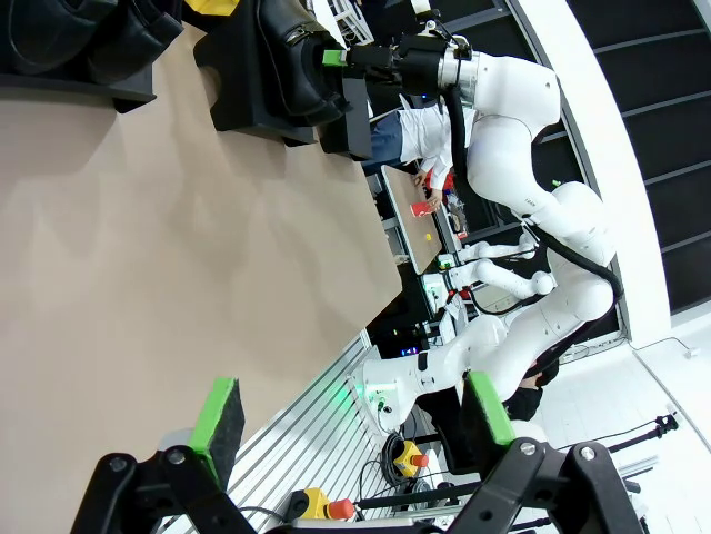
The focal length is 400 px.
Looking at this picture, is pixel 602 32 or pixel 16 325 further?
pixel 602 32

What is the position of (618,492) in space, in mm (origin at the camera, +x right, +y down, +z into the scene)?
(66, 55, 75)

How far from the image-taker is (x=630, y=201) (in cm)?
346.0

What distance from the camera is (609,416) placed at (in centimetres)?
271.4

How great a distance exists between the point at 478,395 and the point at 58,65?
313 millimetres

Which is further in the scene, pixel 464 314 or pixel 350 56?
pixel 464 314

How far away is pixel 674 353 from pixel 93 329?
14.279ft

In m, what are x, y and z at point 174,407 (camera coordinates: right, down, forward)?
(-0.170, 0.127, 0.340)

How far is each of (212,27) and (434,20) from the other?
372 mm

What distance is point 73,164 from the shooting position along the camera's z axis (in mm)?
296

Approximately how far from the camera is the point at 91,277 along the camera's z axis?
29.5 centimetres

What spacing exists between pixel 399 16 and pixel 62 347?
526.0 cm

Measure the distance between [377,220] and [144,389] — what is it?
936 millimetres

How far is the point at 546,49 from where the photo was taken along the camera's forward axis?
3.552m

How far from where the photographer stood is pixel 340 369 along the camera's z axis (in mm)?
976

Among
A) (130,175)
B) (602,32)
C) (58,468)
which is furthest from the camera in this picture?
(602,32)

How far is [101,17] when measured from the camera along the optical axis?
0.580 feet

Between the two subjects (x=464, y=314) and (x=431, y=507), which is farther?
(x=464, y=314)

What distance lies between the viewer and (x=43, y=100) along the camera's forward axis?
0.266 metres

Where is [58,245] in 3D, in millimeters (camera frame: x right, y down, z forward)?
(-244, -23, 268)

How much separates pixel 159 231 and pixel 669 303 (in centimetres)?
474.6

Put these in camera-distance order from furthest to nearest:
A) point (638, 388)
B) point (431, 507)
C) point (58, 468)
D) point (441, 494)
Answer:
point (638, 388) > point (431, 507) > point (441, 494) > point (58, 468)

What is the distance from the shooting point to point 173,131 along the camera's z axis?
0.444 m
